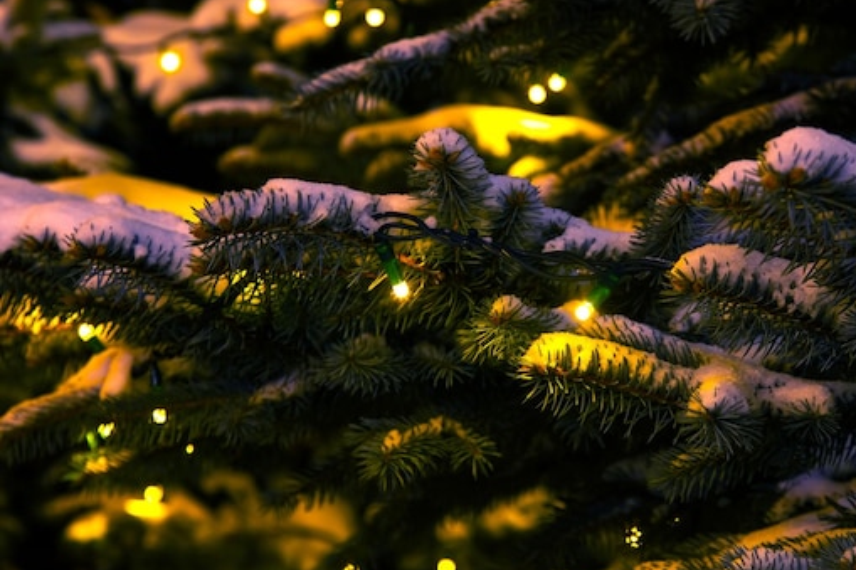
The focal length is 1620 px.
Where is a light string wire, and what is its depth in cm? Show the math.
Pixel: (515, 256)
Edge pixels: (380, 226), (666, 269)
Span in the image = √((666 − 380)² + (269 − 226)²) = 289 px
Physical span ≈ 19.8 cm
Depth = focal length × physical span ÷ span in the image = 1620 × 19.8 ÷ 289 = 111.0 cm
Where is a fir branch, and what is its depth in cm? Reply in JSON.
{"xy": [759, 123], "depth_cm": 135.8}
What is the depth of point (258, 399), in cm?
122.8
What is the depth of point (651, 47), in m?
1.39
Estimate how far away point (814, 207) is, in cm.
95.5
